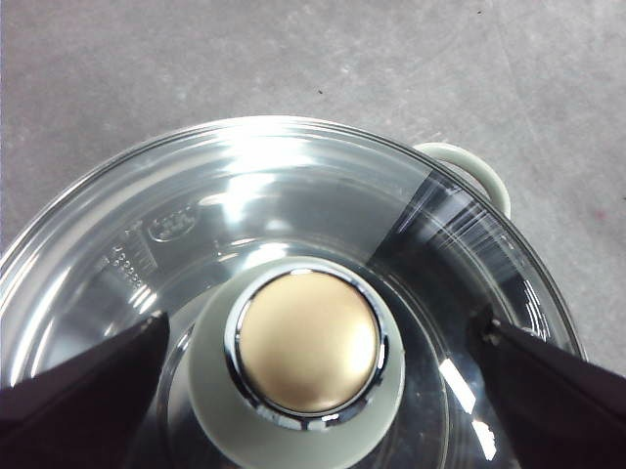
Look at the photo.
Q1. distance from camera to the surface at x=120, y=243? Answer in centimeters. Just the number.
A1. 20.2

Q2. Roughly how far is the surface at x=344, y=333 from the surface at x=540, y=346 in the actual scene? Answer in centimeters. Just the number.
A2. 5.1

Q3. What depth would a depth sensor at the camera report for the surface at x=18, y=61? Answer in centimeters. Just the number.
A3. 39.2

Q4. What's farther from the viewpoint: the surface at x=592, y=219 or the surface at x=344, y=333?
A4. surface at x=592, y=219

